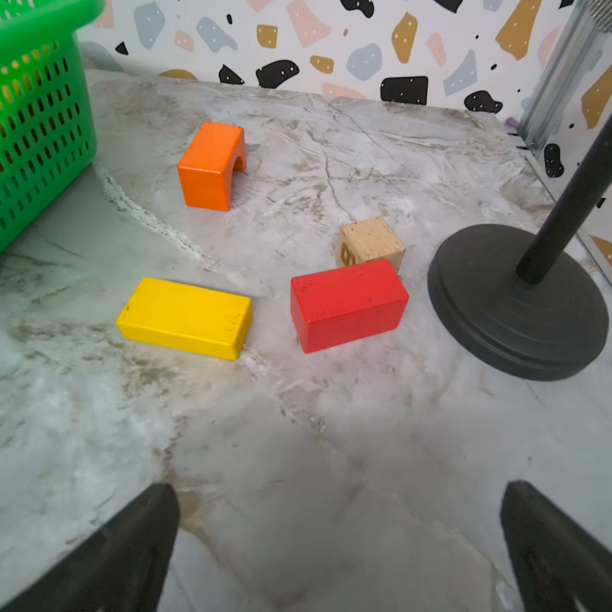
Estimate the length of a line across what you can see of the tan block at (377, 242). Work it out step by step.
Physical span ≈ 3.8 cm
Edge pixels: (339, 240), (404, 245)
Apparent span = √((404 − 339)² + (245 − 240)²) = 65 px
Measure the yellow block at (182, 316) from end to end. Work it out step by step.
Physical span ≈ 6.2 cm
Edge pixels: (126, 305), (247, 330)
Apparent span = √((247 − 126)² + (330 − 305)²) = 124 px
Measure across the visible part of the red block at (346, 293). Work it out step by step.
Physical span ≈ 3.7 cm
Edge pixels: (339, 268), (359, 338)
Apparent span = √((359 − 339)² + (338 − 268)²) = 73 px
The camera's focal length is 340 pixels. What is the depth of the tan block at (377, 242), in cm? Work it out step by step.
Depth = focal length × physical span ÷ apparent span = 340 × 3.8 ÷ 65 = 19.9 cm
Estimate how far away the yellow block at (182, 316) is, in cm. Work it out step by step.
Depth = focal length × physical span ÷ apparent span = 340 × 6.2 ÷ 124 = 17.0 cm
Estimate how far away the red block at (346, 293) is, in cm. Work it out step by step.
Depth = focal length × physical span ÷ apparent span = 340 × 3.7 ÷ 73 = 17.2 cm
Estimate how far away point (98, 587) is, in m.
0.066
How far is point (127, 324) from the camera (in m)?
0.167
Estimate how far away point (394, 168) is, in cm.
30.6
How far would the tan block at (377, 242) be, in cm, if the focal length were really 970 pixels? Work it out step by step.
Depth = focal length × physical span ÷ apparent span = 970 × 3.8 ÷ 65 = 56.7 cm
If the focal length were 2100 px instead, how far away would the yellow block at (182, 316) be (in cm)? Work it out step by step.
Depth = focal length × physical span ÷ apparent span = 2100 × 6.2 ÷ 124 = 105.0 cm
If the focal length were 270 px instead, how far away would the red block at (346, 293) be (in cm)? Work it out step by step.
Depth = focal length × physical span ÷ apparent span = 270 × 3.7 ÷ 73 = 13.7 cm
